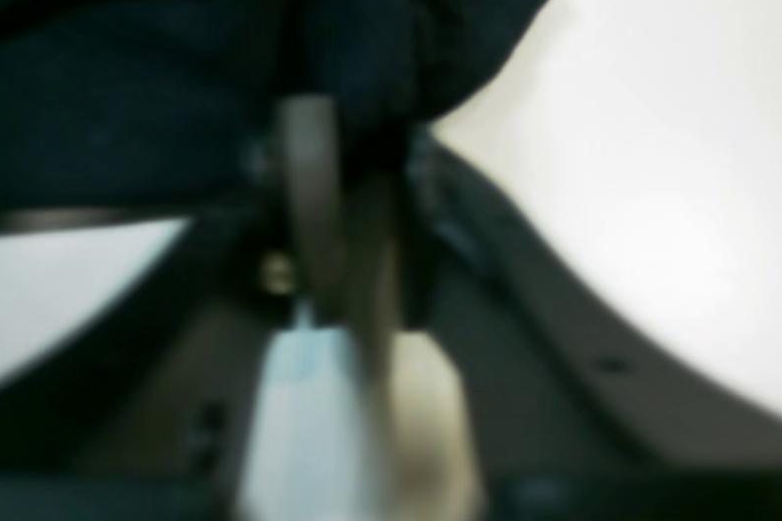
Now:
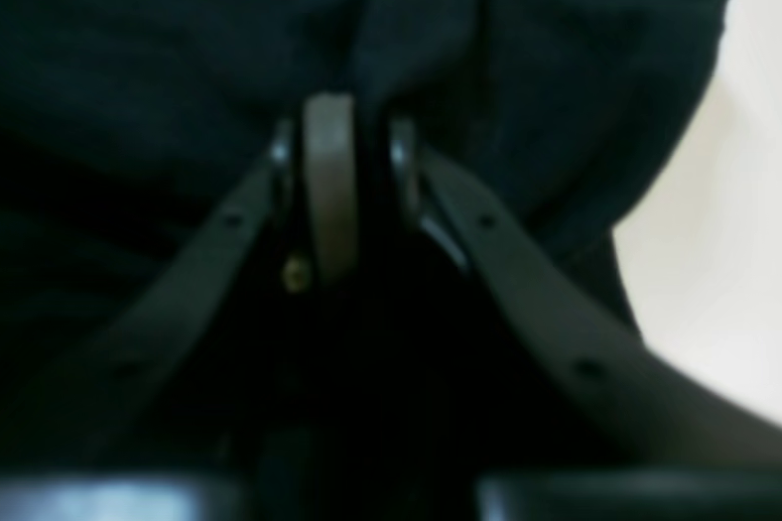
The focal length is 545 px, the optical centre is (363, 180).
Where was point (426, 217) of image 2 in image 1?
on the gripper
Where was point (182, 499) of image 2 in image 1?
on the gripper
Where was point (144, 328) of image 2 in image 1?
on the gripper
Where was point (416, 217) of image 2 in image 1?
on the gripper
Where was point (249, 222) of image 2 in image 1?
on the gripper
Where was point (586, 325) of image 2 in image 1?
on the gripper
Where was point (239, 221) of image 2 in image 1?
on the gripper
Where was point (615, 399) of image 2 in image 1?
on the gripper
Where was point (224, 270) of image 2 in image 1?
on the gripper
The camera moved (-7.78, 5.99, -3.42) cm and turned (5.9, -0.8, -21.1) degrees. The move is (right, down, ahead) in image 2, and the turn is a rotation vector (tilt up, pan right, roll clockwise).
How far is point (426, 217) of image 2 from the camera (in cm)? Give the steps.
In image 1: it moves with the camera, so can't triangulate
Depth ≈ 8.8 cm
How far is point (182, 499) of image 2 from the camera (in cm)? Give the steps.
In image 1: it moves with the camera, so can't triangulate
Depth ≈ 3.6 cm
